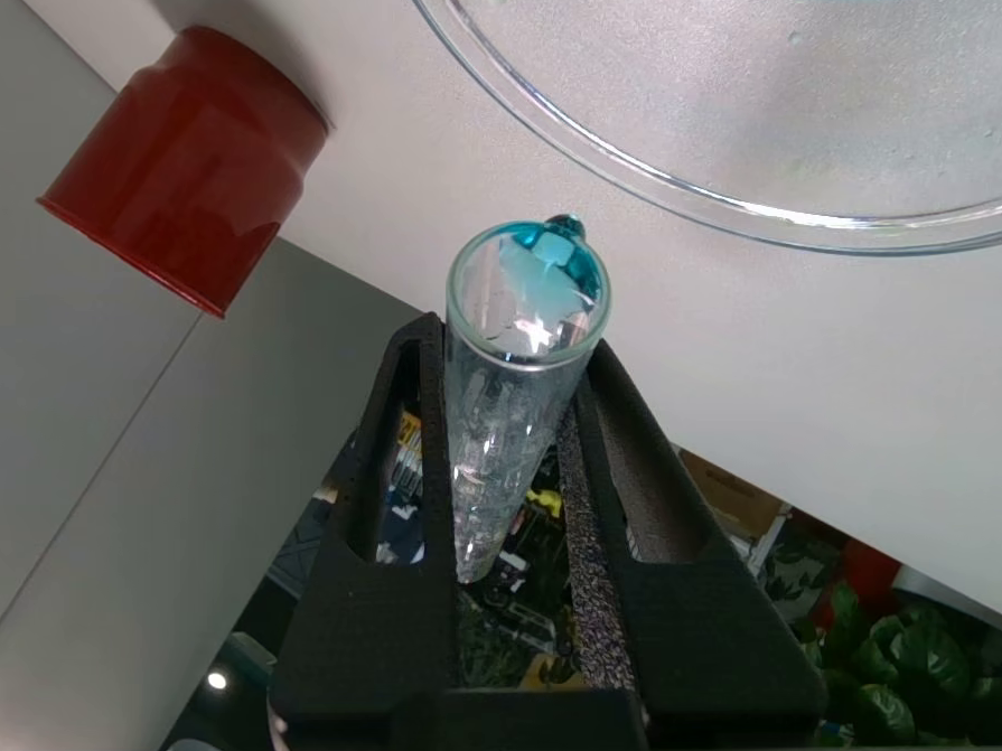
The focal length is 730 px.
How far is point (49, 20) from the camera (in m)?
0.393
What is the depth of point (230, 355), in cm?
68.5
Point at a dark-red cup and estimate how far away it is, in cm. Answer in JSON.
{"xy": [174, 187], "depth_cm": 25.8}
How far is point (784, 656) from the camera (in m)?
0.069
